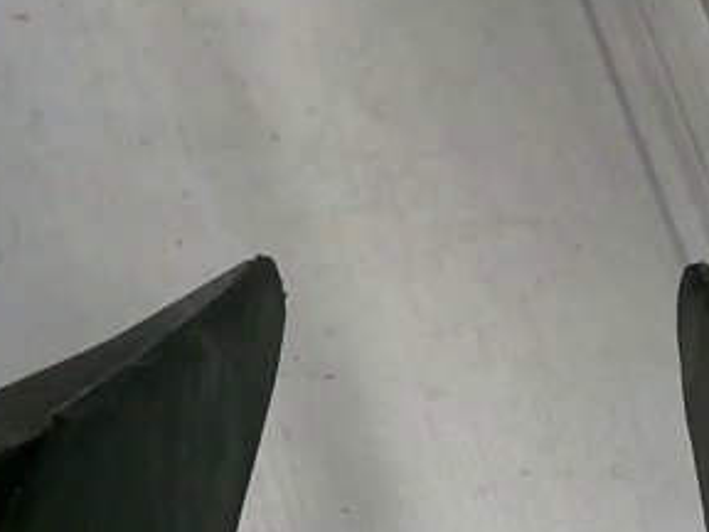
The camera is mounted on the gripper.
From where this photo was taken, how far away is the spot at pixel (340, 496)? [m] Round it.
~0.26 m

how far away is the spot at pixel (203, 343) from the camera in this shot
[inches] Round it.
~5 in

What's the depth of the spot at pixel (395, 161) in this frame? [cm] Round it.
~30 cm

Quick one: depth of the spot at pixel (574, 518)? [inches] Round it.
~12 in

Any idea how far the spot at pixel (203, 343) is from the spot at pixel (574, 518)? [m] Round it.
~0.20 m

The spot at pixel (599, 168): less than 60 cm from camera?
yes

